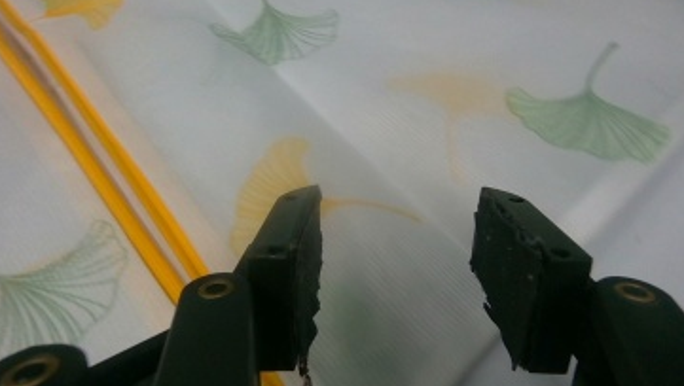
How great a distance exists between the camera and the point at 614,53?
0.19 meters

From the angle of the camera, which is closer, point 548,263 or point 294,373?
point 548,263

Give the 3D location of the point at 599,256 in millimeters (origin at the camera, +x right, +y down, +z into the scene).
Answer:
(89, 22, 137)

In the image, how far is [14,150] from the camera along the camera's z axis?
15.6 cm

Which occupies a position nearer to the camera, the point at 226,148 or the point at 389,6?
the point at 226,148

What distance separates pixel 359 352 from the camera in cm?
12.1

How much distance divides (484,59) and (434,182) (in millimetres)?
70

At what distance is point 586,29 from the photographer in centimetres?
19.4

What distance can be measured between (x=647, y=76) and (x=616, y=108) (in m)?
0.03

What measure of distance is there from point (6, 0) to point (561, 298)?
25.3 cm

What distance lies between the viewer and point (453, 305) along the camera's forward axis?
0.13 m

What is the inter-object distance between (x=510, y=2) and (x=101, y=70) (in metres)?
0.19

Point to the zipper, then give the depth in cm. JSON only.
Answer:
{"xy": [99, 165], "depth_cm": 15.2}

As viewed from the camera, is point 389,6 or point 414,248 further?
point 389,6

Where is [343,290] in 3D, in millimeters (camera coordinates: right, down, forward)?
(1, 31, 131)

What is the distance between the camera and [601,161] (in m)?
0.16

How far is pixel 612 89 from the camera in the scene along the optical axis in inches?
6.89

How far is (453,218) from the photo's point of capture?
0.473 feet
